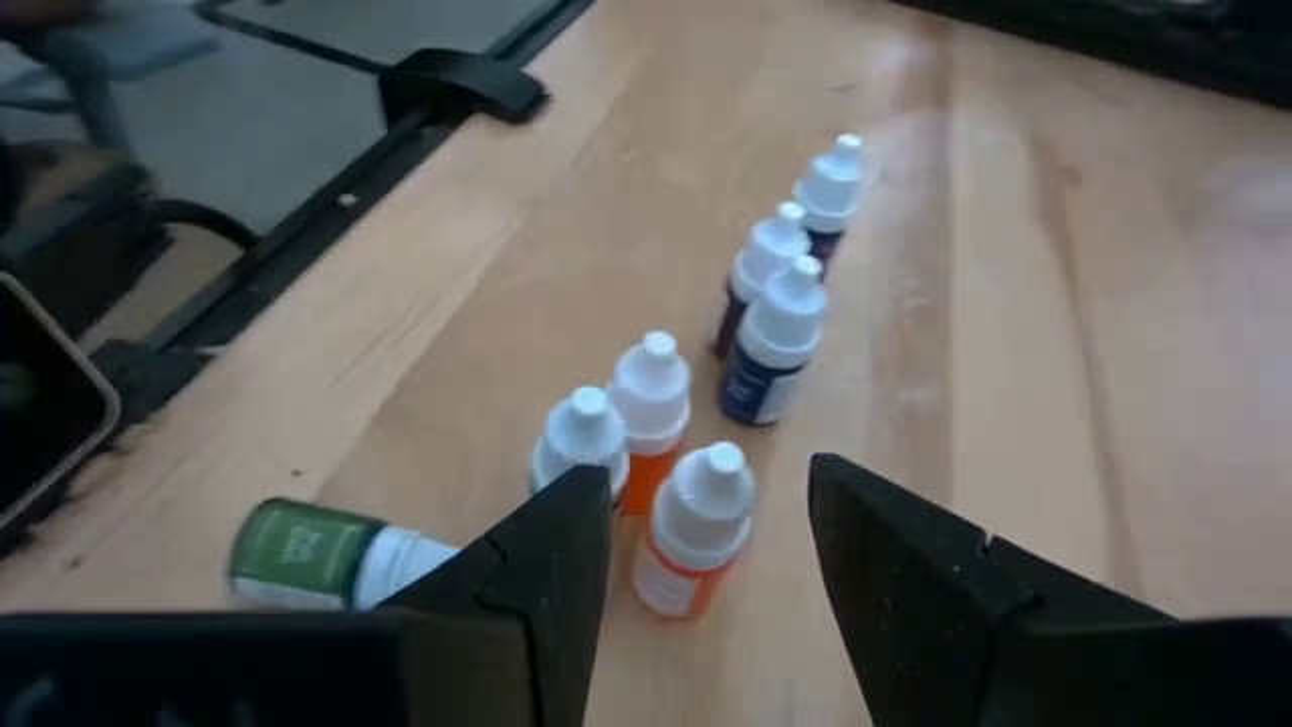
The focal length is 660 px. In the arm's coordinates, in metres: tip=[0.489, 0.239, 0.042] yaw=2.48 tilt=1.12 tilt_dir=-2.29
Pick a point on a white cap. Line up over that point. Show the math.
White cap: at (649, 392)
Spot straight below the gripper: (711, 477)
Gap right in the image ≈ -0.011 m
Gap up in the image ≈ 0.016 m
Image right, in the arm's axes = (cos(yaw), sin(yaw)) = (cos(2.48), sin(2.48)) = (-0.789, 0.614)
Image up, in the arm's axes = (-sin(yaw), cos(yaw)) = (-0.614, -0.789)
Move = gap right × image right + gap up × image up = -0.011 × (-0.789, 0.614) + 0.016 × (-0.614, -0.789) = (-0.001, -0.019) m
Goal = tip + move = (0.489, 0.239) + (-0.001, -0.019) = (0.488, 0.220) m
Distance to move = √((-0.001)² + (-0.019)²) = 0.019 m
Lined up before the move (within 0.02 m)? 0.019 < 0.02, so yes
